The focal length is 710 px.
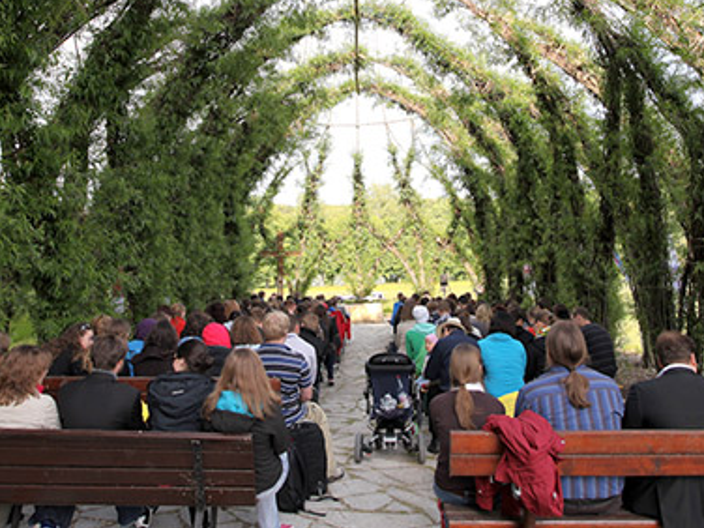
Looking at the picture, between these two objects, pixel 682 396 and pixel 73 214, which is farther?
pixel 73 214

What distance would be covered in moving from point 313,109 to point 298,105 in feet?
7.16

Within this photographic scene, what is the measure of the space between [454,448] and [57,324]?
5308 mm

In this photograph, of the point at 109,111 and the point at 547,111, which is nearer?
the point at 109,111

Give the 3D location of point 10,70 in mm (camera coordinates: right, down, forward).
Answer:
(-2523, -1432, 5276)

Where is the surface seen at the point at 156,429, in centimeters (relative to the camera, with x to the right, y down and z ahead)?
(-115, 98, 423)

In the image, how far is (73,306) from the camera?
24.6 feet

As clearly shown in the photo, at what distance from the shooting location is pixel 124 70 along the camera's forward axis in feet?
24.9

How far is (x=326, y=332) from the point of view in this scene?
11070mm

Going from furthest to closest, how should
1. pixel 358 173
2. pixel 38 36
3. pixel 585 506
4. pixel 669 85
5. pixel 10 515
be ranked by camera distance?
pixel 358 173
pixel 669 85
pixel 38 36
pixel 10 515
pixel 585 506

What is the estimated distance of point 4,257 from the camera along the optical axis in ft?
17.3

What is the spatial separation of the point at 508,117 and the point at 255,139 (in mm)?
5897

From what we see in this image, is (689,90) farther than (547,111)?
No

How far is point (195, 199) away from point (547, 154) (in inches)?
258

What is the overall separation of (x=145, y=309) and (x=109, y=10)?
506 cm

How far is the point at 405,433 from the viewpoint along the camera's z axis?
6401mm

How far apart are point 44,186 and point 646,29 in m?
6.07

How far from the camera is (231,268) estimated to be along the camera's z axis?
17443 millimetres

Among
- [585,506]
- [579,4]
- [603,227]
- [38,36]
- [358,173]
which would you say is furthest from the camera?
[358,173]

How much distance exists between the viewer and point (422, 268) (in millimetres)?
27980

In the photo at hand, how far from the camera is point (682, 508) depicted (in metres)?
3.33

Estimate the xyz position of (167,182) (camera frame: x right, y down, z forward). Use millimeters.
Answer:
(-2699, -1194, 10443)

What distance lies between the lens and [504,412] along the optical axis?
3.97 metres
